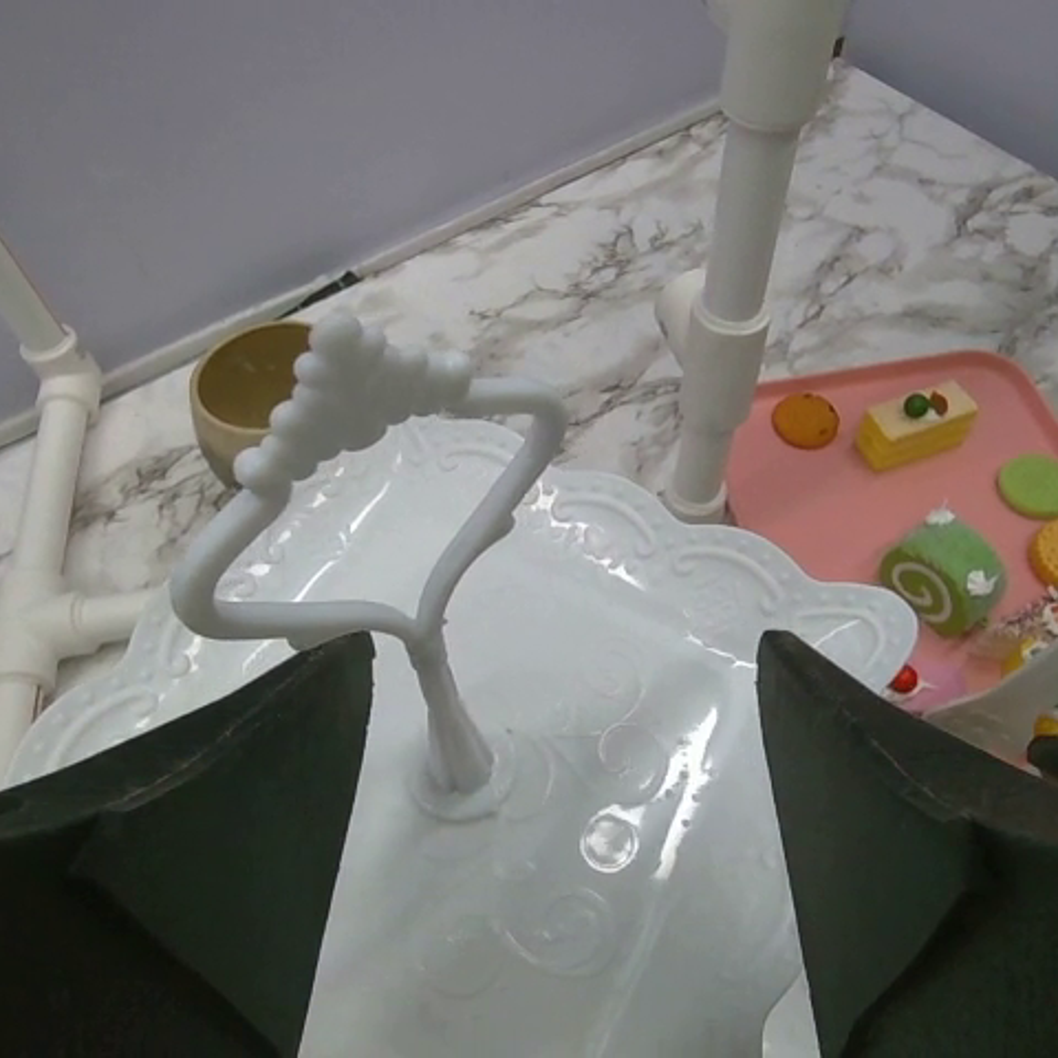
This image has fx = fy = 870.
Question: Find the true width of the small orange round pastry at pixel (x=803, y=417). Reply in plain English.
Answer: Roughly 1.6 in.

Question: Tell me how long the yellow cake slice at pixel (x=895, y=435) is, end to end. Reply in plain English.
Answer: Maybe 2.9 in.

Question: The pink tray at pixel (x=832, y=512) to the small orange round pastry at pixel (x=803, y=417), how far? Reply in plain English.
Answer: Estimated: 2.8 in.

